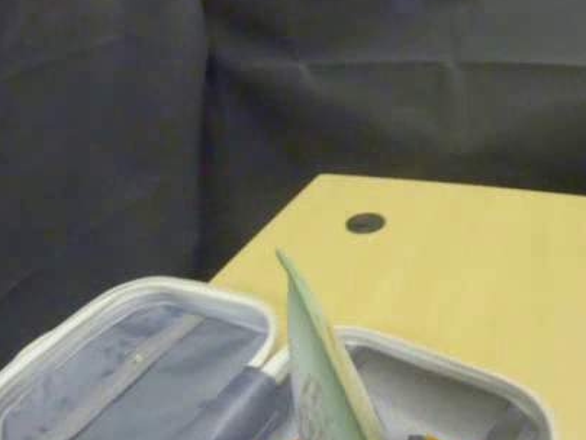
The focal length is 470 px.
> Which is at a greater distance from the camera, the spot at (115,394) or the spot at (372,166)?
The spot at (372,166).
> checking depth order, the spot at (419,212) or the spot at (192,240) nearer the camera?
The spot at (419,212).
> For the spot at (502,150) and the spot at (319,92), which is farther from the camera?
The spot at (319,92).
> What's the depth to the spot at (572,389), in millimeters?
353 mm.
